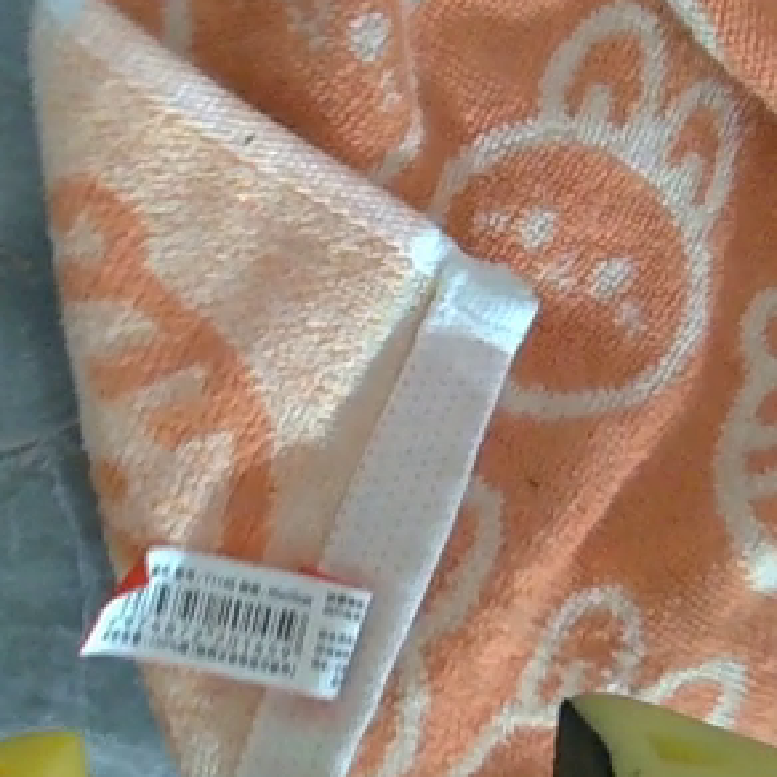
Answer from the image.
- Let me know the length of the white label. Measure in cm.
- I make the white label about 3.5 cm.
- Test: the white label width greater than 2.7 cm?
- no
